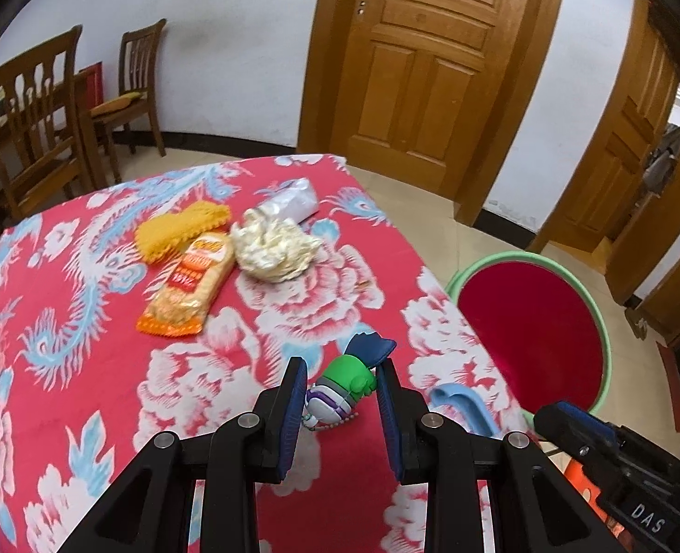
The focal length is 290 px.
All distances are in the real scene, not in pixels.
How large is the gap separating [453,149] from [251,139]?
3.590 ft

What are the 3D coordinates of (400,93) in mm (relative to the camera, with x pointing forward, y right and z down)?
(1211, 298, -928)

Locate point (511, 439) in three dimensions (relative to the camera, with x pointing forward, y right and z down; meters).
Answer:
(0.061, 0.049, 0.046)

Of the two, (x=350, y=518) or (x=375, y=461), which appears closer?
(x=350, y=518)

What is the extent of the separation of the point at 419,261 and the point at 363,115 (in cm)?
137.8

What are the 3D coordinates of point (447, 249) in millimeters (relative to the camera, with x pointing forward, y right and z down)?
(1200, 471, -123)

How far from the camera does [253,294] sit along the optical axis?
20.9cm

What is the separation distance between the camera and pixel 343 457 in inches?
5.54

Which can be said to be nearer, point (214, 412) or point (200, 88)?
point (214, 412)

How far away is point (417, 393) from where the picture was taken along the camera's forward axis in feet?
0.303

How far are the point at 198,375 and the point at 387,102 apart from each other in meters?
1.502

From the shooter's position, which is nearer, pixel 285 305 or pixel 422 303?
pixel 285 305

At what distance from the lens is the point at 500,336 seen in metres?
0.436

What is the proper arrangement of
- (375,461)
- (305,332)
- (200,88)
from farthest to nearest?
(200,88)
(305,332)
(375,461)

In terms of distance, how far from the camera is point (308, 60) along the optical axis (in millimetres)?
1022

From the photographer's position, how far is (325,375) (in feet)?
0.368

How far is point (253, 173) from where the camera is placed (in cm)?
33.5

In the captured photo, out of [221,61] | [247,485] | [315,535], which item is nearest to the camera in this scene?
[247,485]

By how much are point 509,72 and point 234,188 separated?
4.541ft

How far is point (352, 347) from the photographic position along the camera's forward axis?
0.389ft

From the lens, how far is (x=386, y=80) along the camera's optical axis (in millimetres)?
1183

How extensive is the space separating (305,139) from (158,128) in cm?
96.7

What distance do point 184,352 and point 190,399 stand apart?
34 mm
